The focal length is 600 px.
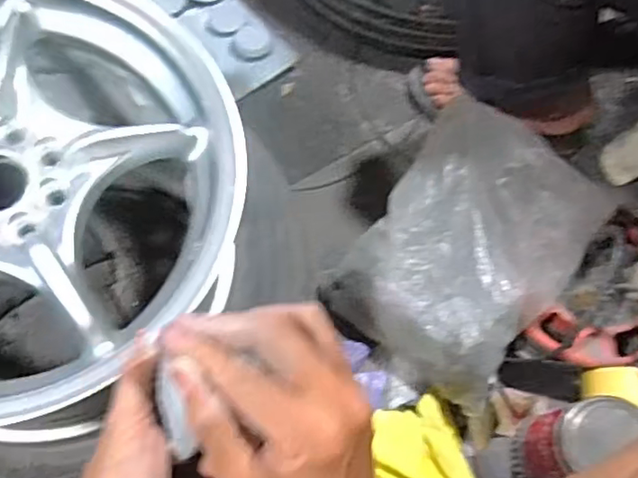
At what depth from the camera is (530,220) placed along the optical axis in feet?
2.319

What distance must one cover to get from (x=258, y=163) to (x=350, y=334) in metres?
0.257

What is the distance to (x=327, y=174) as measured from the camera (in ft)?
2.906

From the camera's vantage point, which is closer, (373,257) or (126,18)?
(126,18)

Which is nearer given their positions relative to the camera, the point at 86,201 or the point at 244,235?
the point at 86,201

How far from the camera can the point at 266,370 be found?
27.1 cm

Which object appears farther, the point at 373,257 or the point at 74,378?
the point at 373,257

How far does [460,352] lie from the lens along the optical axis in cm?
69.3

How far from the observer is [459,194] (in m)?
0.741

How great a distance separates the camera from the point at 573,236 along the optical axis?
69.6cm

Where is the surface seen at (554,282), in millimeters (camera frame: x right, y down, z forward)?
(254, 51, 693)

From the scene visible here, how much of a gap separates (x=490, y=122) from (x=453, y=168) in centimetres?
6.2

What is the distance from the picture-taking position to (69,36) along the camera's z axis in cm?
55.7

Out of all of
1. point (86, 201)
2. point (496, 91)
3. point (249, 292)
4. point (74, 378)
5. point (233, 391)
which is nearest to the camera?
point (233, 391)

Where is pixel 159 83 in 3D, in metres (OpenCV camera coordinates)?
(-0.145, -0.139, 0.545)

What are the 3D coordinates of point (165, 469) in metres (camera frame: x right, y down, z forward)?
(-0.075, 0.112, 0.273)

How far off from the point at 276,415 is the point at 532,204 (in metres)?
0.527

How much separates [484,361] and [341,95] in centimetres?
46.1

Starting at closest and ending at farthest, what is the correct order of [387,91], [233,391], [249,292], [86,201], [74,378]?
1. [233,391]
2. [74,378]
3. [86,201]
4. [249,292]
5. [387,91]

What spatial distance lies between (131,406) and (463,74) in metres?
0.656

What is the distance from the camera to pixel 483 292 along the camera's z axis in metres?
0.693

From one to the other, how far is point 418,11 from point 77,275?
638mm

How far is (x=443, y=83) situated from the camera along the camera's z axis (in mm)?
931
